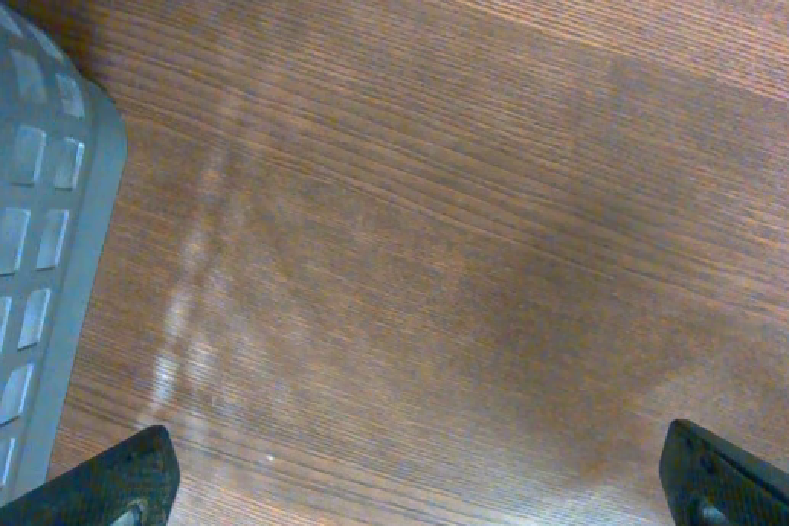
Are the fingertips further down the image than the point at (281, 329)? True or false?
true

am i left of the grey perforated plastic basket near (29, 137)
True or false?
false

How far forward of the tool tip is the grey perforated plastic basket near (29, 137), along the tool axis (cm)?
11.8

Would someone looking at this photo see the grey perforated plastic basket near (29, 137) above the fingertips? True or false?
true

